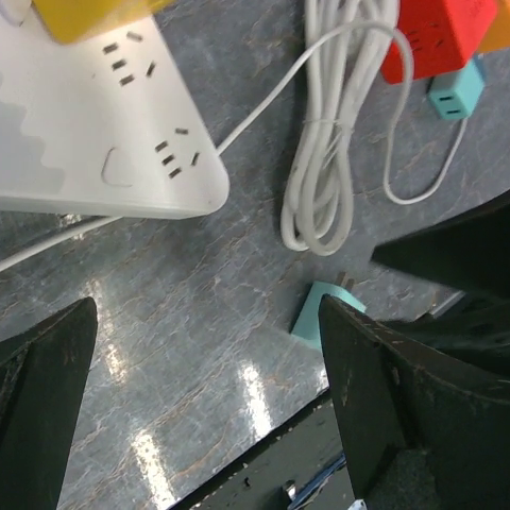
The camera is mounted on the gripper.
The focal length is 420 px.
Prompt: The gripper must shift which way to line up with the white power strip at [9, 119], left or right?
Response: I'd say left.

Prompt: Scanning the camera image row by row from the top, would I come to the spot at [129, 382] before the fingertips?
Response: No.

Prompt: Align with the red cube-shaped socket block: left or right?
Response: Right, no doubt.

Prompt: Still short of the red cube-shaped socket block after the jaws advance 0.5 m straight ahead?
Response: no

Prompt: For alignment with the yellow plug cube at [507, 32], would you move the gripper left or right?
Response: Right.

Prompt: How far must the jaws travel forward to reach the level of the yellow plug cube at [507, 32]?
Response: 0.283 m or so.

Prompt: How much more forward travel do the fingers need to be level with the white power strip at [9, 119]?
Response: Something like 0.038 m.

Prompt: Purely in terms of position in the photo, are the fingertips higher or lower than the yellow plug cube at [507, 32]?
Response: The fingertips are lower in the photo.

